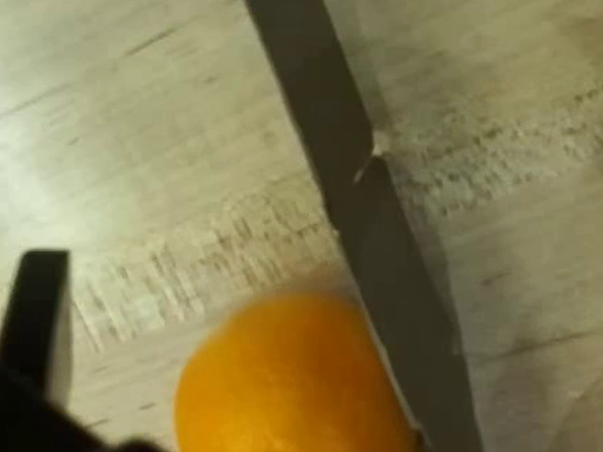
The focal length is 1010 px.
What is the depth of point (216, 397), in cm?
21.0
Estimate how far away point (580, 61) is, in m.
0.215
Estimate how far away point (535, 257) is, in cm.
23.0
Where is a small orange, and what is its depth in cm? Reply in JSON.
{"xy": [295, 436], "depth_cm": 19.7}
